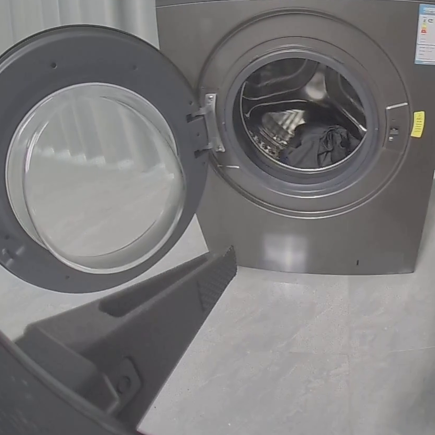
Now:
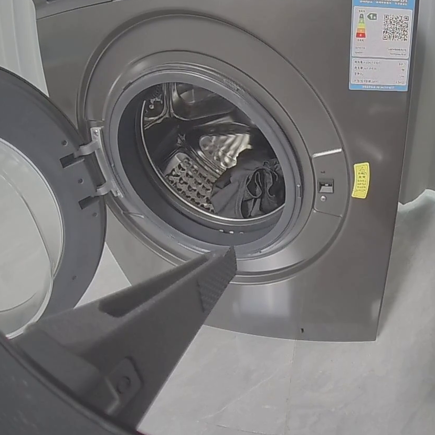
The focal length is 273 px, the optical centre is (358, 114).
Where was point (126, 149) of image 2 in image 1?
[234, 111]
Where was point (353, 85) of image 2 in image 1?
[417, 61]
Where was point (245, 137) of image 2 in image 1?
[302, 114]
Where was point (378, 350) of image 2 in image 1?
[416, 281]
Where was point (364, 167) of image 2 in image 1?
[421, 114]
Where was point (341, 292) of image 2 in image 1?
[394, 220]
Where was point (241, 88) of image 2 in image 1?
[344, 63]
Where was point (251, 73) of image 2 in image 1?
[352, 53]
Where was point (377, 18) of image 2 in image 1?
[433, 22]
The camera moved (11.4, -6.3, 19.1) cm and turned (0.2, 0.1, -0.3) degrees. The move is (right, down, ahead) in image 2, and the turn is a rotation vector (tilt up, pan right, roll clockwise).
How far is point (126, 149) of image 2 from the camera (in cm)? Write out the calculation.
In image 1: (234, 111)
Lens distortion: too large to triangulate
Depth ~ 36.3 cm
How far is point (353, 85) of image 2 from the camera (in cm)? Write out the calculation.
In image 1: (417, 61)
Lens distortion: small
Without the rotation = (417, 61) rotated by (-0.2, -0.1, 0.3) degrees = (417, 62)
Shift in x = 417 - 353 = 64 px
Pixels from centre = 417 - 358 = 59 px
Depth = (focal length * move right - pixels from centre * move ahead) / shift = (273 * 11.4 - 59 * 19.1) / 64 = (3112.2 - 1126.9) / 64 = 1985.3 / 64 = 31.0 cm
